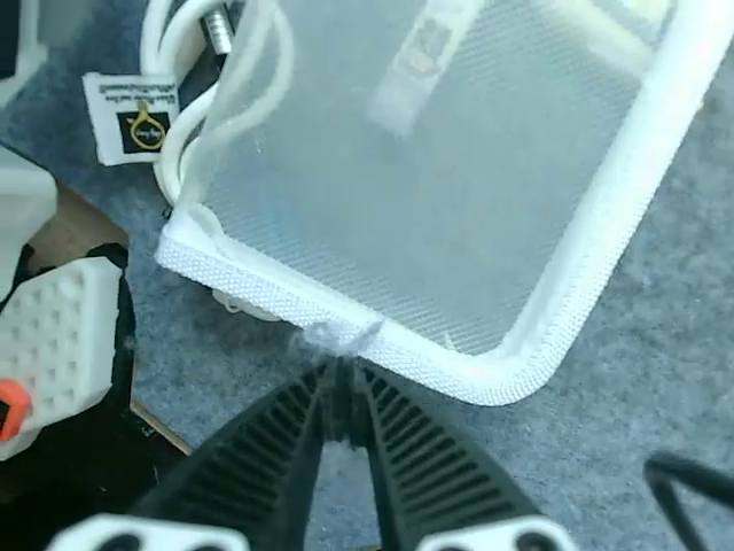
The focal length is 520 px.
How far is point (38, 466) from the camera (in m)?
0.20
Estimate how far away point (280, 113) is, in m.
0.18
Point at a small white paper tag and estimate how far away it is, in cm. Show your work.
Position in the image: (133, 108)
Edge pixels: (130, 75), (130, 162)
Size in pixels = 162 - 75 = 87 px
Real size ~ 2.9 cm
Distance from the camera = focal length * real size / size in pixels = 520 * 2.9 / 87 = 17.3 cm
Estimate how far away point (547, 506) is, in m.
0.19
